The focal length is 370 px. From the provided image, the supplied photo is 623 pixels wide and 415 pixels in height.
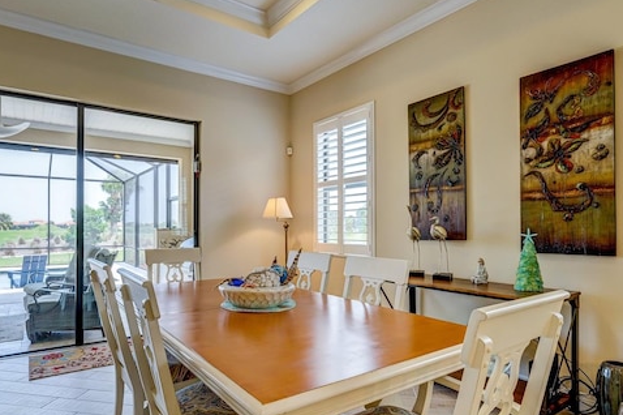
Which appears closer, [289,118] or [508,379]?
[508,379]

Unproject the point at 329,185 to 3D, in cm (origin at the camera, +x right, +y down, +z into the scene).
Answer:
(18, -23, 416)

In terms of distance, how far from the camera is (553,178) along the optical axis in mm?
2477

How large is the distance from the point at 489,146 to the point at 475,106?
0.34 meters

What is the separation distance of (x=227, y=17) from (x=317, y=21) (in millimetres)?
778

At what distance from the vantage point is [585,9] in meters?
2.44

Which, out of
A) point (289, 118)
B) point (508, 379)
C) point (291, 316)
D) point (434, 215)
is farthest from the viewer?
point (289, 118)

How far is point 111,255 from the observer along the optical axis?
3523 millimetres

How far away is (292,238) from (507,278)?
250 centimetres

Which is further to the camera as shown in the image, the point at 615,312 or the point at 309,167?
the point at 309,167

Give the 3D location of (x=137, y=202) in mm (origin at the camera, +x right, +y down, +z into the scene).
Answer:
(-1841, -45, 3771)

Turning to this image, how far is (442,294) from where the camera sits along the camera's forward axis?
3048 millimetres

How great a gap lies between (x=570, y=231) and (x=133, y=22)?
3.60 meters

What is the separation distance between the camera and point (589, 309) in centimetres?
232

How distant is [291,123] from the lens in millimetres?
4747

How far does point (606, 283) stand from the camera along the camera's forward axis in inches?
89.3

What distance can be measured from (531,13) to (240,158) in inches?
113

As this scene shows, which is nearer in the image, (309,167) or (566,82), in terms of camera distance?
(566,82)

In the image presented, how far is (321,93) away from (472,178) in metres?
2.07

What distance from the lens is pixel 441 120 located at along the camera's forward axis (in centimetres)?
311

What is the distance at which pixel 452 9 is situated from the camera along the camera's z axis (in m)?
3.07

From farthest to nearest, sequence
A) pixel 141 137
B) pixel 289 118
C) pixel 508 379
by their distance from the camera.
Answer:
1. pixel 289 118
2. pixel 141 137
3. pixel 508 379

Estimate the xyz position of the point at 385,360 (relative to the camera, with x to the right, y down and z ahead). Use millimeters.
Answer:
(212, 451, 1089)
